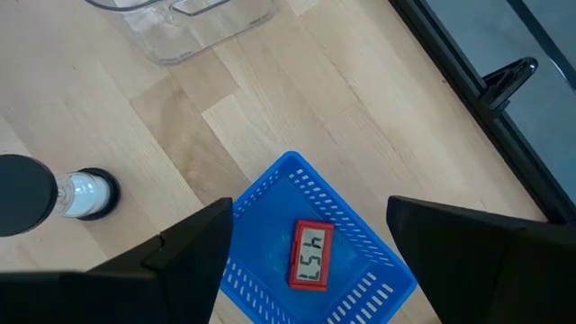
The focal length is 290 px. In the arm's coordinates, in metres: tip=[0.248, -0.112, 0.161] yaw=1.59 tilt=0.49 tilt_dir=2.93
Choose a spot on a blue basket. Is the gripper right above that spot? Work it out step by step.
Blue basket: pixel (291, 196)
Where the gripper would land: (275, 202)
Error right in the image ≈ 0.015 m
Error up in the image ≈ 0.006 m
Image right, in the arm's axes = (cos(yaw), sin(yaw)) = (cos(1.59), sin(1.59)) = (-0.019, 1.000)
Image up, in the arm's axes = (-sin(yaw), cos(yaw)) = (-1.000, -0.019)
Move = error right × image right + error up × image up = 0.015 × (-0.019, 1.000) + 0.006 × (-1.000, -0.019) = (-0.006, 0.015) m
Goal = tip + move = (0.248, -0.112) + (-0.006, 0.015) = (0.242, -0.097) m
Length of the move = √((-0.006)² + 0.015²) = 0.016 m
Lined up (within 0.02 m)? 0.016 < 0.02, so yes
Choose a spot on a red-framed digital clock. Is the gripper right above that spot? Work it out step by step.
Red-framed digital clock: pixel (312, 235)
Where the gripper would land: (275, 202)
Error right in the image ≈ 0.034 m
Error up in the image ≈ -0.031 m
Image right, in the arm's axes = (cos(yaw), sin(yaw)) = (cos(1.59), sin(1.59)) = (-0.019, 1.000)
Image up, in the arm's axes = (-sin(yaw), cos(yaw)) = (-1.000, -0.019)
Move = error right × image right + error up × image up = 0.034 × (-0.019, 1.000) + (-0.031) × (-1.000, -0.019) = (0.030, 0.035) m
Goal = tip + move = (0.248, -0.112) + (0.030, 0.035) = (0.278, -0.077) m
Length of the move = √(0.030² + 0.035²) = 0.046 m
Lined up (within 0.02 m)? 0.046 ≥ 0.02, so no
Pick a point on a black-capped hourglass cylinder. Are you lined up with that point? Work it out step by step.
Black-capped hourglass cylinder: pixel (42, 193)
Where the gripper would land: (275, 202)
Error right in the image ≈ -0.143 m
Error up in the image ≈ 0.007 m
Image right, in the arm's axes = (cos(yaw), sin(yaw)) = (cos(1.59), sin(1.59)) = (-0.019, 1.000)
Image up, in the arm's axes = (-sin(yaw), cos(yaw)) = (-1.000, -0.019)
Move = error right × image right + error up × image up = -0.143 × (-0.019, 1.000) + 0.007 × (-1.000, -0.019) = (-0.004, -0.143) m
Goal = tip + move = (0.248, -0.112) + (-0.004, -0.143) = (0.244, -0.255) m
Length of the move = √((-0.004)² + (-0.143)²) = 0.143 m
Lined up (within 0.02 m)? 0.143 ≥ 0.02, so no
